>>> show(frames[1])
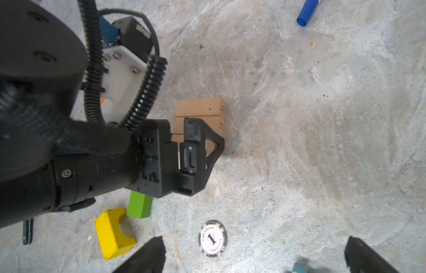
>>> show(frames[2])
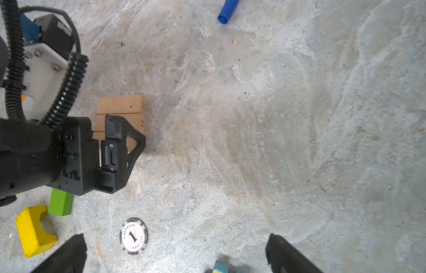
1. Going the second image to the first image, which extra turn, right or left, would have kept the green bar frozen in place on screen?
Right
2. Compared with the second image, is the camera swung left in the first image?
Yes
